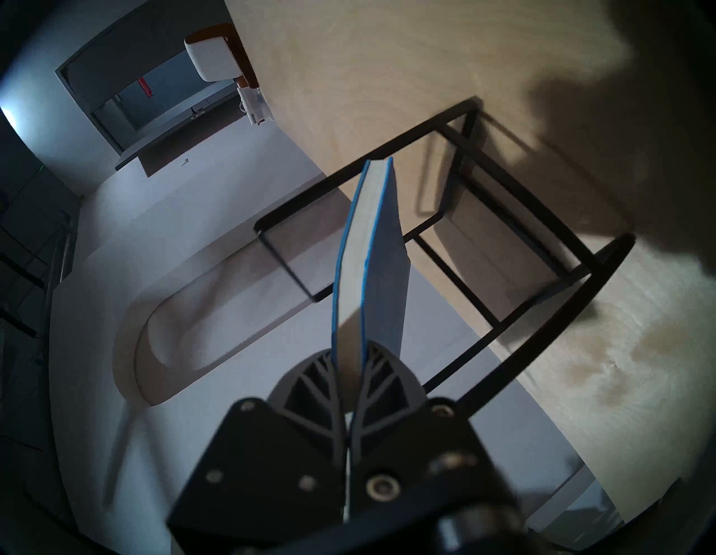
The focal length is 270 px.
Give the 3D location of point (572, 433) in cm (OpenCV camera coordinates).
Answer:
(22.7, 16.2, 23.1)

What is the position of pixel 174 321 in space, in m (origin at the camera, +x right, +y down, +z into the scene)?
(-1.159, 0.302, 1.683)

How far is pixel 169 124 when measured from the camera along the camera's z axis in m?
2.723

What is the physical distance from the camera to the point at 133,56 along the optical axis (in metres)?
2.238

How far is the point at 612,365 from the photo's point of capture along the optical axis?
0.487 ft

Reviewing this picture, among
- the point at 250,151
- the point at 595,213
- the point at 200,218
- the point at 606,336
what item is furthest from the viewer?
the point at 250,151

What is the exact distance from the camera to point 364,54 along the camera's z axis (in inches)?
7.98

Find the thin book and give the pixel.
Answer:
(382,247)

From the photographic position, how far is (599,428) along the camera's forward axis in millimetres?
186

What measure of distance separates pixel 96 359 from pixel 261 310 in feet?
3.751

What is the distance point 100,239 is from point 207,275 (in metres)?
1.772

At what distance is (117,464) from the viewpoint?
42.94 inches

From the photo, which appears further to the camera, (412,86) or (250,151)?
(250,151)

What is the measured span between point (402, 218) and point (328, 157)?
19.7 cm

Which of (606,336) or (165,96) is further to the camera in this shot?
(165,96)

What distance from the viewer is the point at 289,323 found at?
1286 millimetres

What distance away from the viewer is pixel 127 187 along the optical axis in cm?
277.2

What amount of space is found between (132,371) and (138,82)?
4.929m
